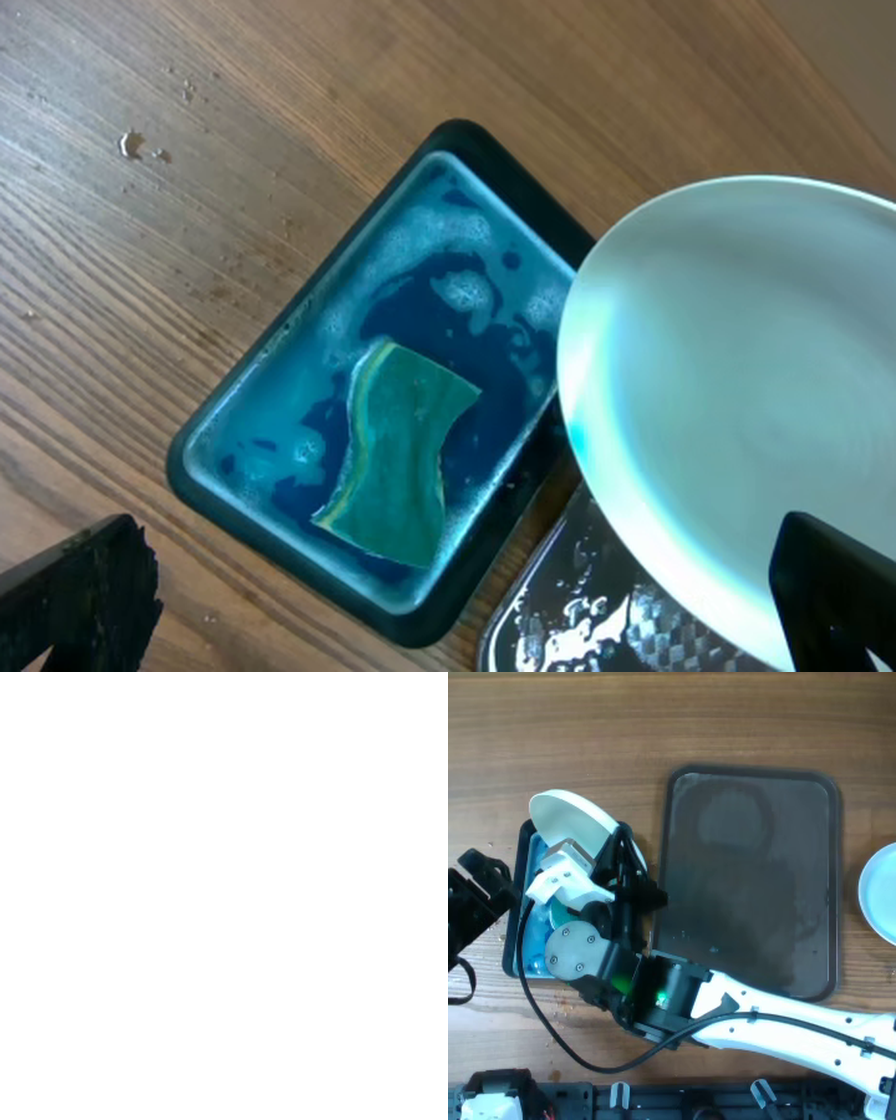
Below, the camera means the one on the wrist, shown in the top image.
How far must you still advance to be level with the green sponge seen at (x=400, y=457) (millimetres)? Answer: 235 mm
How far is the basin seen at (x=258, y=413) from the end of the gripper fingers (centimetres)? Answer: 28.2 cm
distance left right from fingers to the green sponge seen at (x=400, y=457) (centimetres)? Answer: 3.7 cm left
